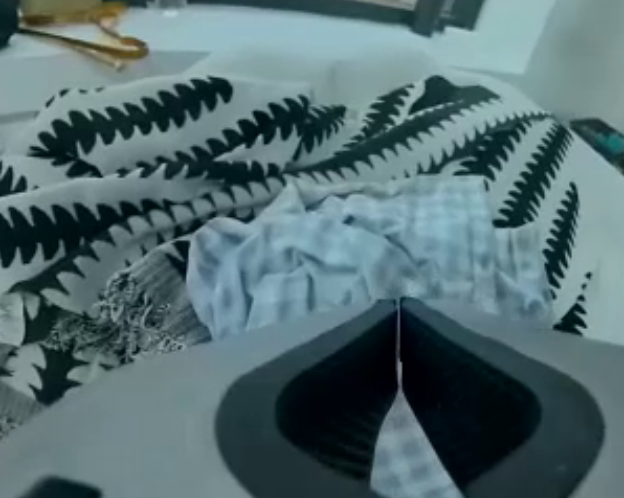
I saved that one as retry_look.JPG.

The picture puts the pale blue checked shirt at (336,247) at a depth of 8.9 inches.
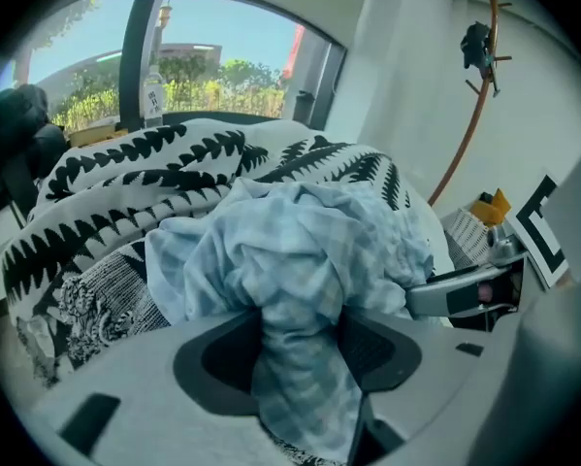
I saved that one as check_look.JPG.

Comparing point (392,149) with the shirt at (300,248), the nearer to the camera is the shirt at (300,248).
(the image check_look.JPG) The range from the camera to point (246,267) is 3.1 inches.
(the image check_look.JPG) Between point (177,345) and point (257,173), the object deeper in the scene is point (257,173).
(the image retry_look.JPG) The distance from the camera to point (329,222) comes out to 9.4 inches.
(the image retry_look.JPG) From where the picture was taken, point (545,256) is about 11.1 inches away.
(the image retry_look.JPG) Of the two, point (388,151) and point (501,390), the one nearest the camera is point (501,390).
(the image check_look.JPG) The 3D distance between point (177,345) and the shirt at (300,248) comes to 2.8 inches.
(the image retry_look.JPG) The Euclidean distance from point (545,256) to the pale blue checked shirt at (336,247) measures 9.1 inches.
